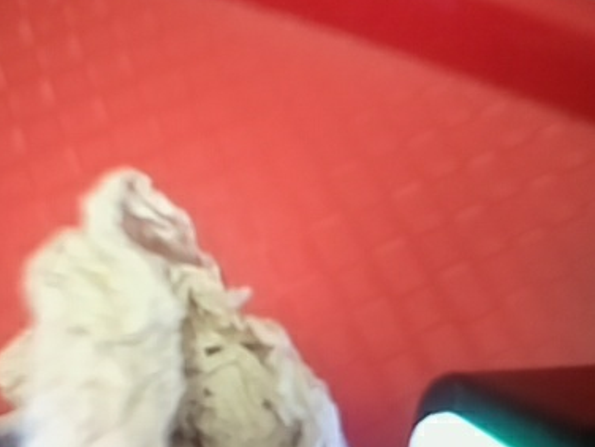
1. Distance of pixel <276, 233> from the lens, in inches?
4.0
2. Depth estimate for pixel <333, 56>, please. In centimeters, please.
11.6
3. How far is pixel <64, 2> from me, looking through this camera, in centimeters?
10.9
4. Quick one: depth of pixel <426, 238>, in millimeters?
108
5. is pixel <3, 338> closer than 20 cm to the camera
Yes.
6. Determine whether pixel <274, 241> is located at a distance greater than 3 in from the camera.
Yes.
